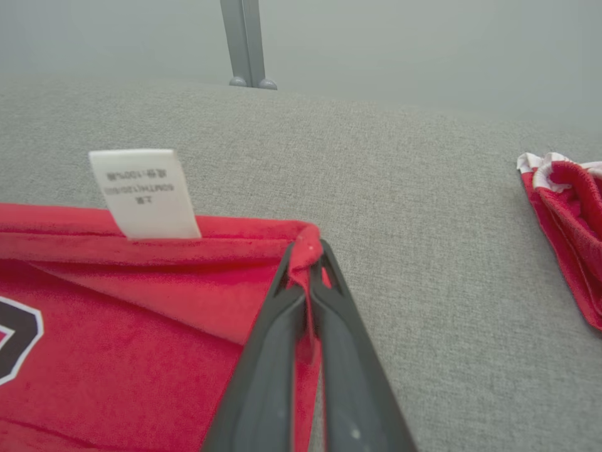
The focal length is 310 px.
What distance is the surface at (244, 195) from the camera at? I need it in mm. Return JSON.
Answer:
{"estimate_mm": 217}
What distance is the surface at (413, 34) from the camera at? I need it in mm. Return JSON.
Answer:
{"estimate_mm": 513}
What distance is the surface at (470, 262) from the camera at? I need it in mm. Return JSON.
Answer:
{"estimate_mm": 184}
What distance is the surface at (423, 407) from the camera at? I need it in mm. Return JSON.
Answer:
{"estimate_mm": 137}
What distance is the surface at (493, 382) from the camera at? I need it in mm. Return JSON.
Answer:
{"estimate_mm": 143}
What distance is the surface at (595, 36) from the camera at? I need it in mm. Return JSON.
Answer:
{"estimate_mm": 451}
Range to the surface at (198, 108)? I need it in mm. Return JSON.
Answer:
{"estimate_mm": 304}
